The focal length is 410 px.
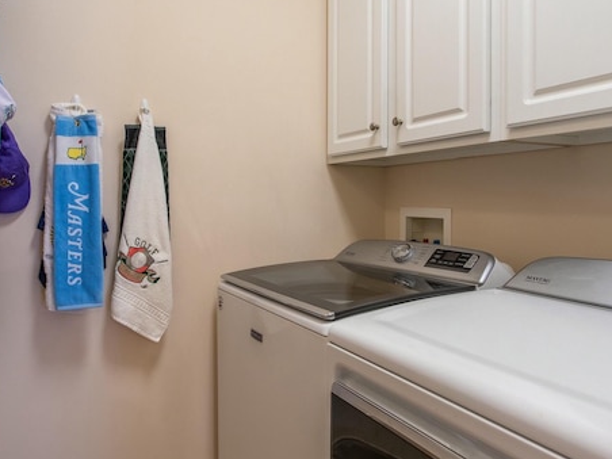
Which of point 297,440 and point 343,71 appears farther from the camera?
point 343,71

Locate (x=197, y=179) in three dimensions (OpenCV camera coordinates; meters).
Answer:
(-0.40, -0.19, 1.51)

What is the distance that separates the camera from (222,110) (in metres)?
1.53

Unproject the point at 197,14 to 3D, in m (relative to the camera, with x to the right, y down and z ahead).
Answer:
(-0.40, -0.79, 1.47)

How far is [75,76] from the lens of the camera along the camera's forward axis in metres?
1.32

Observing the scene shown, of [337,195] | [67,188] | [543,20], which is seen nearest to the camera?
[543,20]

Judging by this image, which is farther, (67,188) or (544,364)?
(67,188)

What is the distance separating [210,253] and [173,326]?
29cm

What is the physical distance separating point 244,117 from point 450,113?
0.78 metres

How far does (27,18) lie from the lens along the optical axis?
126cm

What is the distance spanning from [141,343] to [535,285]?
126 centimetres

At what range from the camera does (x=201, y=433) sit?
158cm

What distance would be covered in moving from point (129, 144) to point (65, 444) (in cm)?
101

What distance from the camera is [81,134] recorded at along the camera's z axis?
4.18 ft

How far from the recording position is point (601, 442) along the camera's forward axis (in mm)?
452

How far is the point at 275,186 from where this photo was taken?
1649 mm

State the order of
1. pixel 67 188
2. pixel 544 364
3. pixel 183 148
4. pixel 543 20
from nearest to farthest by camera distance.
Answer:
1. pixel 544 364
2. pixel 543 20
3. pixel 67 188
4. pixel 183 148

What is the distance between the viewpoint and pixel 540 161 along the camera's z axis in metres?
1.28

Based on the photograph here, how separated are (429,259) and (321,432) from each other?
67 centimetres

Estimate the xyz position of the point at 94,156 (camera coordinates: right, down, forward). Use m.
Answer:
(-0.66, -0.23, 1.28)

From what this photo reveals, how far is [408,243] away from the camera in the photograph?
1484 millimetres

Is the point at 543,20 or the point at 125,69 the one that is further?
the point at 125,69

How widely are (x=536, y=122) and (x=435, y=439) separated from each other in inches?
29.9
